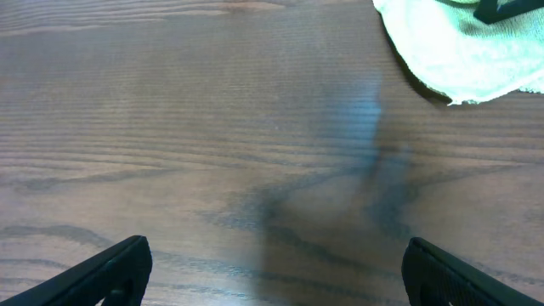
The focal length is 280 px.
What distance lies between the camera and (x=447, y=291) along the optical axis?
7.1cm

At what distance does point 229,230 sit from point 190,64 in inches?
6.69

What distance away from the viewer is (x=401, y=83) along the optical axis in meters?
0.228

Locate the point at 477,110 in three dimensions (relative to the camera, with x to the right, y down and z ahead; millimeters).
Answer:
(155, -32, 208)

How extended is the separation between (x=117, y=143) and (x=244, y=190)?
13.0 centimetres

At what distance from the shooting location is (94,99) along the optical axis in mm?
276

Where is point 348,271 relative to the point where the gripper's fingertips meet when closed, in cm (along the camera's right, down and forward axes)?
(5.0, 4.3, 8.3)

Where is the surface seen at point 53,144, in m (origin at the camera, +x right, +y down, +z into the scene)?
(-0.210, -0.008, 0.260)

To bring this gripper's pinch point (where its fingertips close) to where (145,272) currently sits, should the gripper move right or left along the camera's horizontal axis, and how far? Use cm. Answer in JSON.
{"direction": "left", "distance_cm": 4.3}

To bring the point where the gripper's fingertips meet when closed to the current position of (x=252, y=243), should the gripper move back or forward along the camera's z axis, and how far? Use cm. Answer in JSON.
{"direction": "forward", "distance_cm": 10.0}

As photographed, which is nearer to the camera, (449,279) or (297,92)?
(449,279)

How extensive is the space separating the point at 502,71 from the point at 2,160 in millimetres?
452

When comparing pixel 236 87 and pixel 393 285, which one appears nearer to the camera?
pixel 393 285

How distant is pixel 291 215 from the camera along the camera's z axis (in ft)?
0.653

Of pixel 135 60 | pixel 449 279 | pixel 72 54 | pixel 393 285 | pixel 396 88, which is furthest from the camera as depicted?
pixel 72 54

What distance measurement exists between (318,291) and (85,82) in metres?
0.301

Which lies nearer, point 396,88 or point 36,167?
point 396,88

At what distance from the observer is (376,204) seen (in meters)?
0.193

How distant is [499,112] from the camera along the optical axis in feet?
0.672

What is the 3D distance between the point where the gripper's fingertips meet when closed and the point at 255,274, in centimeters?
10.4

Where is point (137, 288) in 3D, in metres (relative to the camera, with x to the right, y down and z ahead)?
(-0.044, 0.043, 0.088)

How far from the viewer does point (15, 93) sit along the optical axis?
298 millimetres

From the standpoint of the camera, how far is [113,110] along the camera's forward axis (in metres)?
0.266

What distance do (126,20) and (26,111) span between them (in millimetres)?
145

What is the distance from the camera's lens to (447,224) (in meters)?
0.180

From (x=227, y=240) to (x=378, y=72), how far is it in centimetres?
18.4

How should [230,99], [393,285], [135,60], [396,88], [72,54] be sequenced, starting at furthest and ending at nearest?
[72,54]
[135,60]
[230,99]
[396,88]
[393,285]
